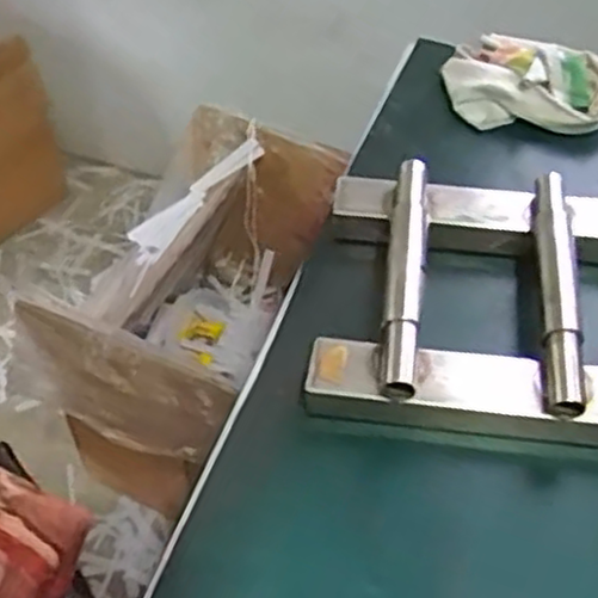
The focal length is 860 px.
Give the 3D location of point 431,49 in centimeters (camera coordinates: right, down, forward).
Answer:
(11.3, -21.3, 72.1)

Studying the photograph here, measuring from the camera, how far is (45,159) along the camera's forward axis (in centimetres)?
148.6

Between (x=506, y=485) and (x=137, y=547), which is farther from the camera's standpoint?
(x=137, y=547)

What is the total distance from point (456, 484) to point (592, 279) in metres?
0.19

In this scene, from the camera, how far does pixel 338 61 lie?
4.556ft

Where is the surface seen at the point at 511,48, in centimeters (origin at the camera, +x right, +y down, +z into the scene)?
(16.6, -19.6, 65.6)

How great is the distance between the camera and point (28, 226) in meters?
1.53

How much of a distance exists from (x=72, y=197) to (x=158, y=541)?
26.08 inches

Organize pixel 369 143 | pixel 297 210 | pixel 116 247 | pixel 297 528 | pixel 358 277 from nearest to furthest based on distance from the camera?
pixel 297 528 < pixel 358 277 < pixel 369 143 < pixel 297 210 < pixel 116 247

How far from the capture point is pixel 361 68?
1.36 m

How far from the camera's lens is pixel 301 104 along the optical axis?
148.7cm

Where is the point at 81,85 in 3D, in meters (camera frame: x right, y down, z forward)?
(-0.382, -0.376, 1.508)

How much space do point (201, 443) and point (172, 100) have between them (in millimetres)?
799

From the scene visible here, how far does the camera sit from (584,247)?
0.56 meters

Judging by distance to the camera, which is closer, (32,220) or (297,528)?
(297,528)

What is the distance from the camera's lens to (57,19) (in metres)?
1.45

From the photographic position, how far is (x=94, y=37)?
146.7 centimetres

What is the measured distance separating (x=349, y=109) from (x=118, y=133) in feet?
1.42

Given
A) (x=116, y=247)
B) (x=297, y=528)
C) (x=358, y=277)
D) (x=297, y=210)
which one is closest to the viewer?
(x=297, y=528)

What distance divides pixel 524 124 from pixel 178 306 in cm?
70.1

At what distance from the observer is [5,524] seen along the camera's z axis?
684mm

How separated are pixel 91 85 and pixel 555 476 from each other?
1.24 m

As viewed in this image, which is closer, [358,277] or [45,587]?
[358,277]
